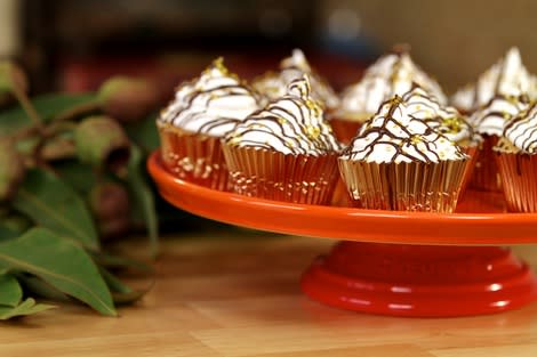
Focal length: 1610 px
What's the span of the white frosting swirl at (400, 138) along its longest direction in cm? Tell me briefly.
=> Maybe 5.8 centimeters.
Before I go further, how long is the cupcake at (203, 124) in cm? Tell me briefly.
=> Approximately 7.2 centimeters.
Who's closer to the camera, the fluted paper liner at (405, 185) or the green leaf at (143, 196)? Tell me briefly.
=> The fluted paper liner, it seems.
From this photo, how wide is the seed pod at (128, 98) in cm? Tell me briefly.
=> It's about 2.8 centimeters across.
